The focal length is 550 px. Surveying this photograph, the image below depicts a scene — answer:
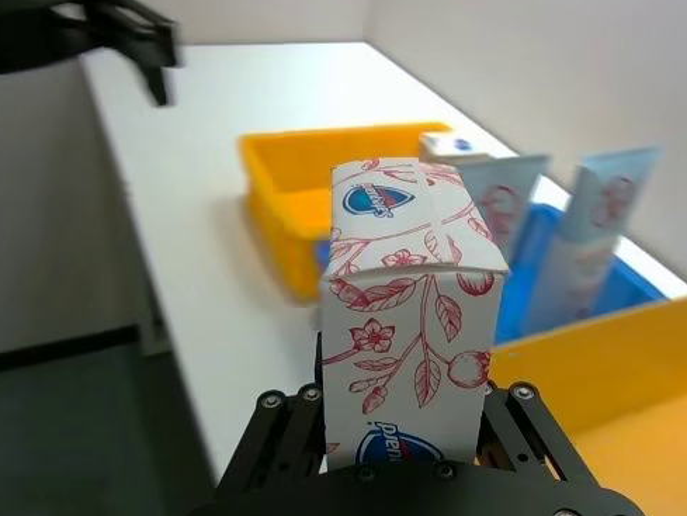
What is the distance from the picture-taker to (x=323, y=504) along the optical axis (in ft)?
0.383

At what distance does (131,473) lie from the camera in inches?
41.53

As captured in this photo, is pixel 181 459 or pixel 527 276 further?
pixel 181 459

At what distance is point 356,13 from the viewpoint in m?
1.023

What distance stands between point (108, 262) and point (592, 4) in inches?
39.84

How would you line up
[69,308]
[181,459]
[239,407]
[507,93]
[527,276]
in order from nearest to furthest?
[239,407] < [527,276] < [507,93] < [181,459] < [69,308]

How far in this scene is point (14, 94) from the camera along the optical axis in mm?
937

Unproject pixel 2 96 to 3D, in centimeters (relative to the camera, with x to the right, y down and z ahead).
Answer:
(-55.1, -26.1, 93.2)

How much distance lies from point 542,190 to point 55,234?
36.00 inches

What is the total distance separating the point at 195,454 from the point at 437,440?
1067mm

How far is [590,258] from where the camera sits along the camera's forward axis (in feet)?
1.220

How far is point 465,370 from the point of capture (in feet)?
0.398

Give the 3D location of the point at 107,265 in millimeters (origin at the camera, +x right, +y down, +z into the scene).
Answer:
(-496, 16, 1190)

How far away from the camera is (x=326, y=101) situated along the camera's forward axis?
0.816 meters

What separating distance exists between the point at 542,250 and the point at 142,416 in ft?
3.129

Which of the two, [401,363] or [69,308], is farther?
[69,308]

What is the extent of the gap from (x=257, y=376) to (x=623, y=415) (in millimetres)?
259

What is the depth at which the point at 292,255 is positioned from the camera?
45.2cm

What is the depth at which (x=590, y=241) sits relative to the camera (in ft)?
1.197

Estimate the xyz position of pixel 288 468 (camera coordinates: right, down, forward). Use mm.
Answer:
(-13, 52, 135)

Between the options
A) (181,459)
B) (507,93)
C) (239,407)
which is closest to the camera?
(239,407)

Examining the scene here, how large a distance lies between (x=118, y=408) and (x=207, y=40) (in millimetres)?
752

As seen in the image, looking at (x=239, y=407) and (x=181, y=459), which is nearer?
(x=239, y=407)
